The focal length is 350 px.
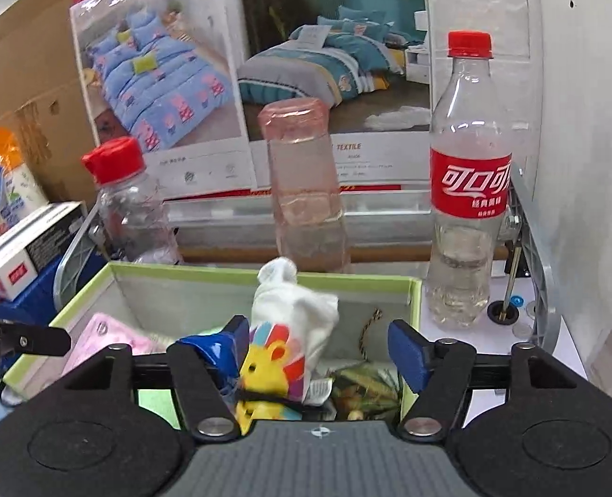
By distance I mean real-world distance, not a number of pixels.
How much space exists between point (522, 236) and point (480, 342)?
10.2 centimetres

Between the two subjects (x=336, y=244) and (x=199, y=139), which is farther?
(x=199, y=139)

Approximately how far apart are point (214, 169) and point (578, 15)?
402 mm

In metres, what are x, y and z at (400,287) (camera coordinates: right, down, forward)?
(0.063, 0.026, 0.230)

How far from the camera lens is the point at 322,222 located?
27.6 centimetres

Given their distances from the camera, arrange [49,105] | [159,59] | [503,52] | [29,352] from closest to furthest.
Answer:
[29,352] < [503,52] < [159,59] < [49,105]

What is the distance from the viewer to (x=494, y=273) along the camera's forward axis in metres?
0.33

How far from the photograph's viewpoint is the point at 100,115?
1.190 ft

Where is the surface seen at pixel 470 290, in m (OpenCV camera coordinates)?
(0.140, 0.036, 0.277)

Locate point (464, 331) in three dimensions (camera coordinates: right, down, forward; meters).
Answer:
(0.141, 0.075, 0.287)

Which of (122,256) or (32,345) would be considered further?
(122,256)

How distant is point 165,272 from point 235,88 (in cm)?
19.9

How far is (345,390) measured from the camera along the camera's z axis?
0.716 feet

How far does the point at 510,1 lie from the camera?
0.24m

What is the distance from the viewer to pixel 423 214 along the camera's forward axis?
1.020 feet

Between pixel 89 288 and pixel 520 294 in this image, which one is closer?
pixel 89 288

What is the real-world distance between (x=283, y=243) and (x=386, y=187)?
0.482 ft

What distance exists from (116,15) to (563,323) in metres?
0.57

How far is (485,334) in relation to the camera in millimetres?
278

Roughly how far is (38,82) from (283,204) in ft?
1.43

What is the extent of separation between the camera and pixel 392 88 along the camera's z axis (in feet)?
1.04

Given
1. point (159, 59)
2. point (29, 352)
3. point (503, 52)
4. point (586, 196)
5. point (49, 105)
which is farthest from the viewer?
point (49, 105)

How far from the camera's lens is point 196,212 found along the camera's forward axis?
0.36 metres
